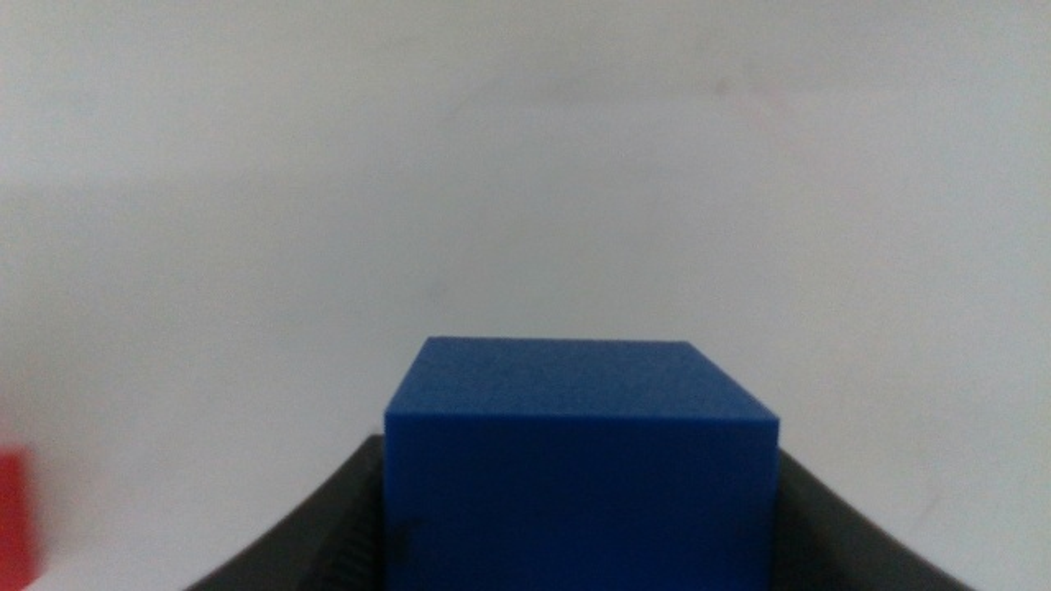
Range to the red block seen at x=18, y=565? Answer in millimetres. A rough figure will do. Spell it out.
Two hundred sixty-nine millimetres.

